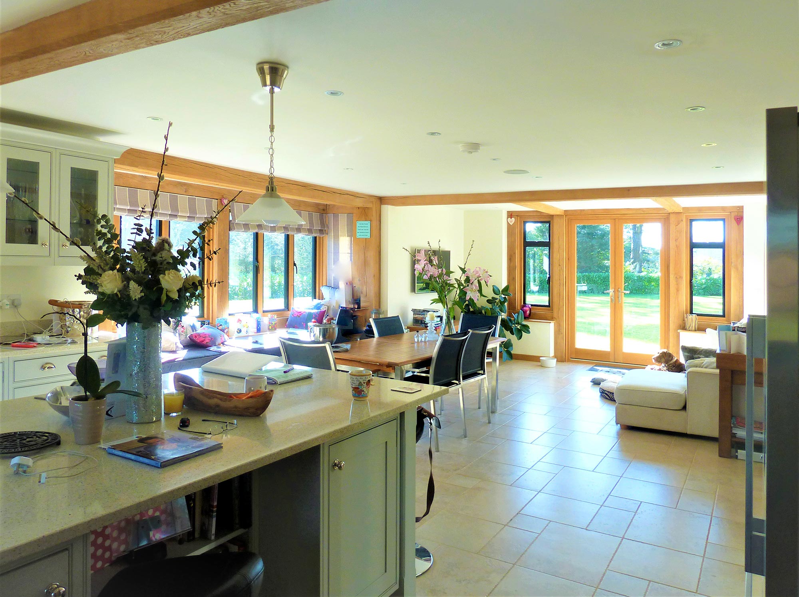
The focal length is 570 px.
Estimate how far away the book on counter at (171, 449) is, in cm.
158.3
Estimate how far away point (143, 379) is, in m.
1.871
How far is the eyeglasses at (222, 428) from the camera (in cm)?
186.2
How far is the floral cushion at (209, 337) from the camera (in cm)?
557.0
